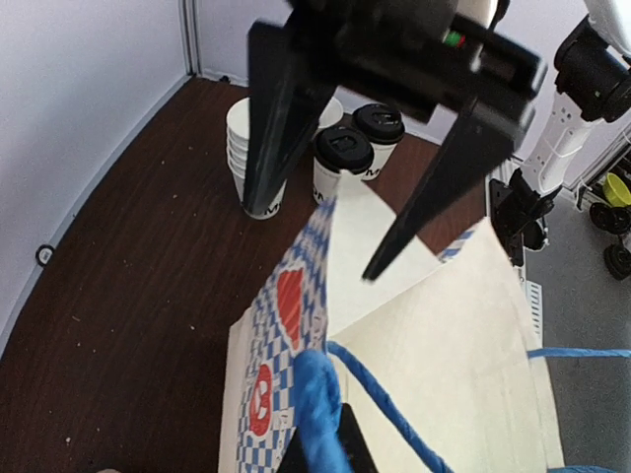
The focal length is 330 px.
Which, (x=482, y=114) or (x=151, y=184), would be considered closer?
(x=482, y=114)

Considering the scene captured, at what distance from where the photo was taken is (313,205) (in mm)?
538

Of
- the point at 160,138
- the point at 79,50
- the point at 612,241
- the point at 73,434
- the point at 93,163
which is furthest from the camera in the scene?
the point at 612,241

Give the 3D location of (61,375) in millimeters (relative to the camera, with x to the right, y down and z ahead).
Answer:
(-369, 182, 340)

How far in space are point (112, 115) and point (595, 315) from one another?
103.1cm

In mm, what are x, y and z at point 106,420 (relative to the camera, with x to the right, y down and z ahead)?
(-285, 227, 329)

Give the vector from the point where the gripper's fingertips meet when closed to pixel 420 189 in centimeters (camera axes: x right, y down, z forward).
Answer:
(3.2, -7.3, 1.8)

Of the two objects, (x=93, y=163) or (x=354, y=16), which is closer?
(x=354, y=16)

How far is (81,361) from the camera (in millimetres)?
358

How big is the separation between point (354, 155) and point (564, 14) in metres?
0.502

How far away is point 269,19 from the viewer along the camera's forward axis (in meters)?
0.582

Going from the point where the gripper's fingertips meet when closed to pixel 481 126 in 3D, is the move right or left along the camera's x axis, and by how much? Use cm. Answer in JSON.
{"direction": "right", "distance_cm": 4.8}

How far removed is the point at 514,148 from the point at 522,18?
604 mm

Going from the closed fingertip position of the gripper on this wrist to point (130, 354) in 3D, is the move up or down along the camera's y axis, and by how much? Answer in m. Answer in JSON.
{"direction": "down", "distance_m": 0.092}

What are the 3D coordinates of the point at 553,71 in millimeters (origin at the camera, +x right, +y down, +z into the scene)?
(462, -354, 496)

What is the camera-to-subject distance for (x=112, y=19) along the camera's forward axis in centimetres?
39.6

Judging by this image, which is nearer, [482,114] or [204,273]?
[482,114]

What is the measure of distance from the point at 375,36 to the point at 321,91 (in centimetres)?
5.2

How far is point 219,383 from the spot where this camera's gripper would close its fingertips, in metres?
0.342

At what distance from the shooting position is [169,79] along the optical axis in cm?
63.3

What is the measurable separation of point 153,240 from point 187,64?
487 millimetres

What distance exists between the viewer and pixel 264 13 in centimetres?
57.0

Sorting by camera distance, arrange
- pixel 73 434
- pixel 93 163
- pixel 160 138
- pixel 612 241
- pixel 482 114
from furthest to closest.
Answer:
pixel 612 241, pixel 160 138, pixel 93 163, pixel 73 434, pixel 482 114

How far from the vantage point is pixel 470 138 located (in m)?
0.095

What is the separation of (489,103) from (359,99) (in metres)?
0.658

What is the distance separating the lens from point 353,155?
0.437 m

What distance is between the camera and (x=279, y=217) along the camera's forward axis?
20.33 inches
